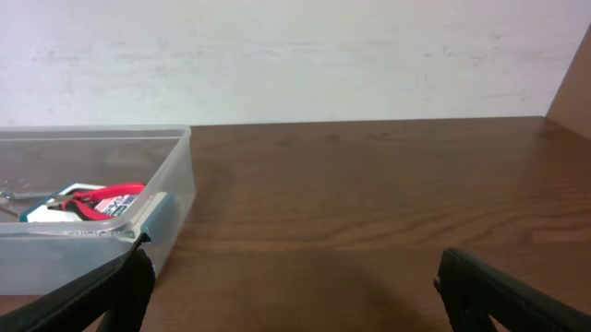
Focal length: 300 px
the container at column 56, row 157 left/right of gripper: Left
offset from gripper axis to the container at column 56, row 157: 323 millimeters left, then 87 millimeters down
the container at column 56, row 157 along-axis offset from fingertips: 297 millimeters
